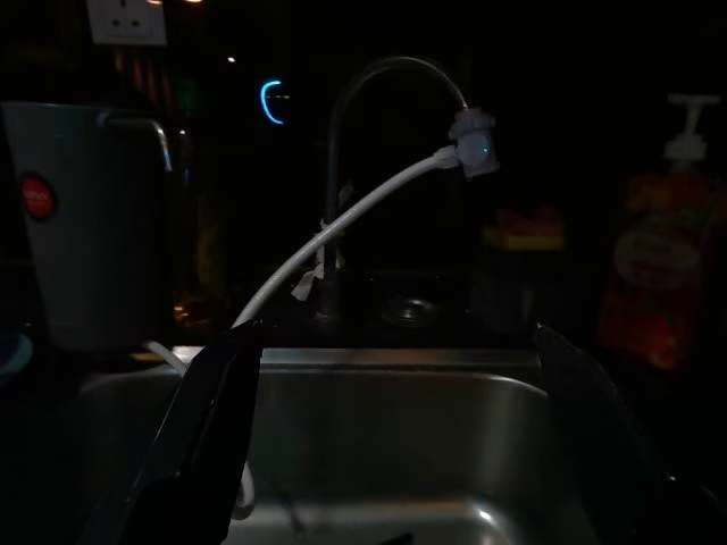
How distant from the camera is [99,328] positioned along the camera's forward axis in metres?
0.448

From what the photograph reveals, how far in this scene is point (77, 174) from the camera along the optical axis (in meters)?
0.402

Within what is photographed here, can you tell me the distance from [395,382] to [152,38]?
46.2 cm

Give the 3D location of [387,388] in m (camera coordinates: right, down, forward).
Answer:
(0.026, 0.132, 0.495)

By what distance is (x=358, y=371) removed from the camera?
49.3cm

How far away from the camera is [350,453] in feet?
1.656

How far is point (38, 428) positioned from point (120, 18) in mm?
422

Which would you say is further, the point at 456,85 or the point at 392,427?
the point at 392,427

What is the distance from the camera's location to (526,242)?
508 mm

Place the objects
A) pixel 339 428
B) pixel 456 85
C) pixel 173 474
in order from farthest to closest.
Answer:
pixel 339 428
pixel 456 85
pixel 173 474

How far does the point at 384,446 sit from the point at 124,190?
37.4 cm

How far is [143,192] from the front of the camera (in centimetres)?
44.4

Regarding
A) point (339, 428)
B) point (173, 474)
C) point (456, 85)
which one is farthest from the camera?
point (339, 428)

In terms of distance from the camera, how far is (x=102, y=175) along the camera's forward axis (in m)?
0.411

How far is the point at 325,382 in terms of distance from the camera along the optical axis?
489 mm

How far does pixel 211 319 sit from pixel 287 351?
10.2 centimetres

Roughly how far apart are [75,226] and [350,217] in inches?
9.81

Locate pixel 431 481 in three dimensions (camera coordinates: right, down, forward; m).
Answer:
(0.076, 0.243, 0.516)

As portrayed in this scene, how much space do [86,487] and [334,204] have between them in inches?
14.67

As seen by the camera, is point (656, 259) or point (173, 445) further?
point (656, 259)

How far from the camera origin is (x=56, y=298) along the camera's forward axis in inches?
17.23

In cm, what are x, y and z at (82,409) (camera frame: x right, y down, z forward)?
(-26.8, 13.6, 43.5)
